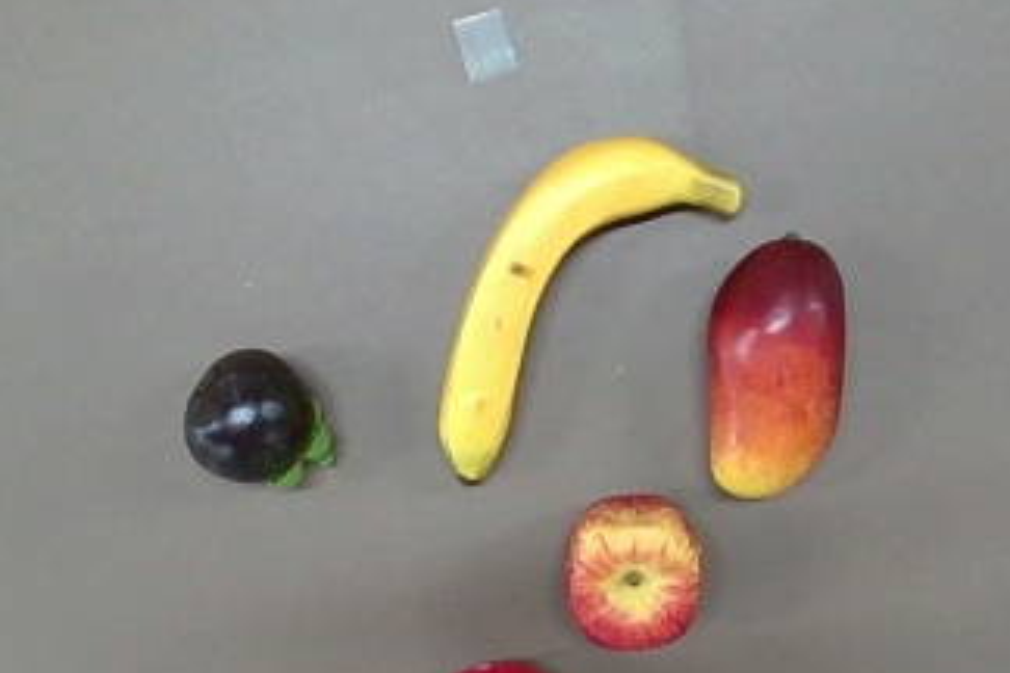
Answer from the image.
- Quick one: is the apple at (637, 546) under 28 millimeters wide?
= no
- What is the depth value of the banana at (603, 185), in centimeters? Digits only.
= 55.1
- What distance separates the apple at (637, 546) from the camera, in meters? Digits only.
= 0.551
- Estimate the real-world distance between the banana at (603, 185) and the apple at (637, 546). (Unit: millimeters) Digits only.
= 165
